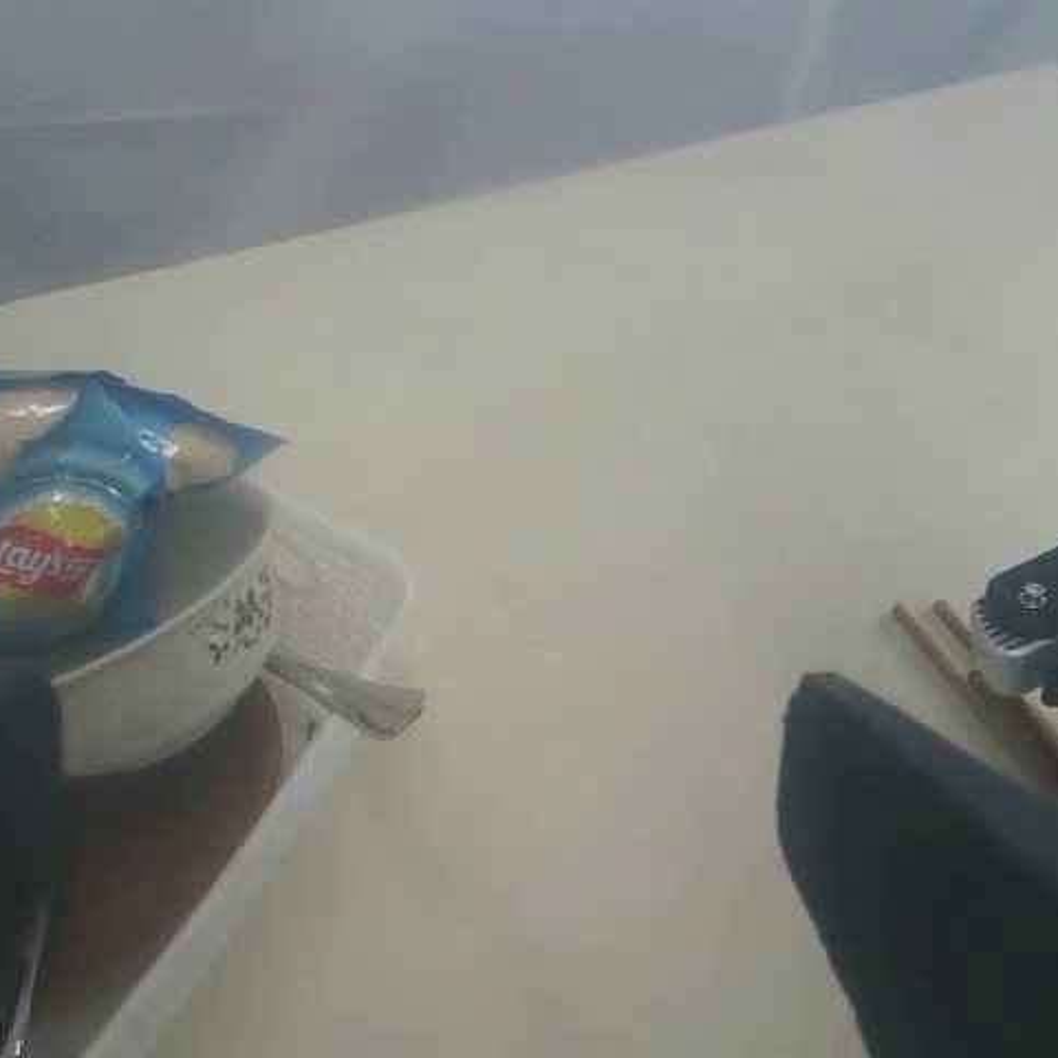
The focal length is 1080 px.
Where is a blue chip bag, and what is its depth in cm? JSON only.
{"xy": [5, 530], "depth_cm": 32.0}
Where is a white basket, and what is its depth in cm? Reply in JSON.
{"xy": [347, 589], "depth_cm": 47.5}
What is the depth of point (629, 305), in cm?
62.8
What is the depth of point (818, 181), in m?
0.731
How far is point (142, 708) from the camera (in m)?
0.318
